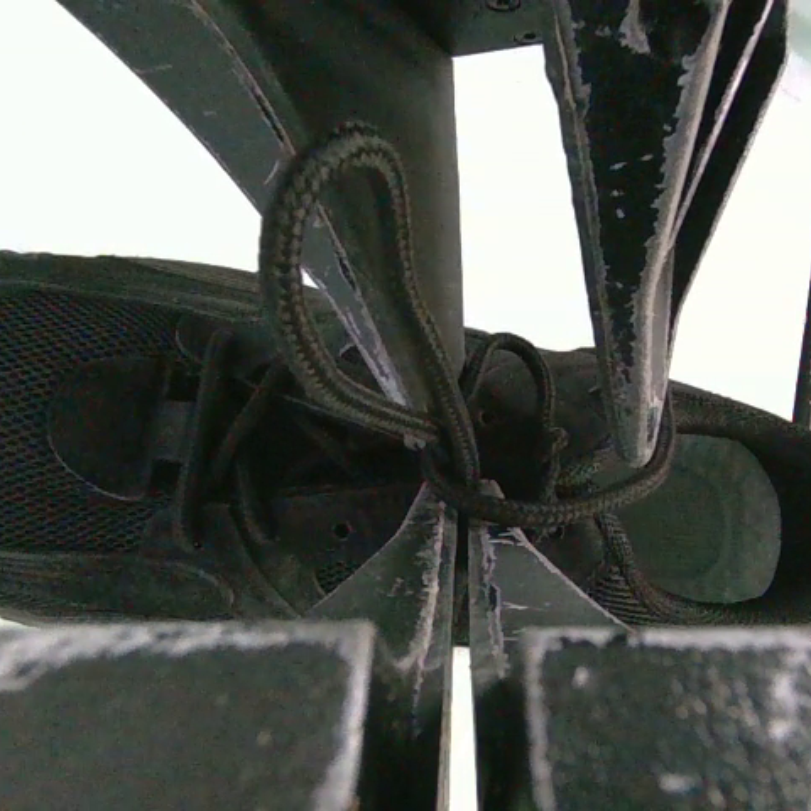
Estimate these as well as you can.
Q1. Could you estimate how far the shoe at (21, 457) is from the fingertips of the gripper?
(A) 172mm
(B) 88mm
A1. (B)

